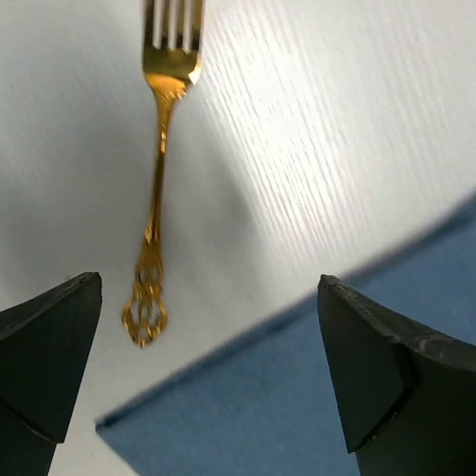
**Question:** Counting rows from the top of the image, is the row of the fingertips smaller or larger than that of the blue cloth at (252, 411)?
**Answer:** smaller

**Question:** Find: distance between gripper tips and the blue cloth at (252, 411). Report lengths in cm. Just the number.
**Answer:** 14.3

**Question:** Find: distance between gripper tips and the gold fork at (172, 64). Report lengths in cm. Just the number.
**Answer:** 10.7

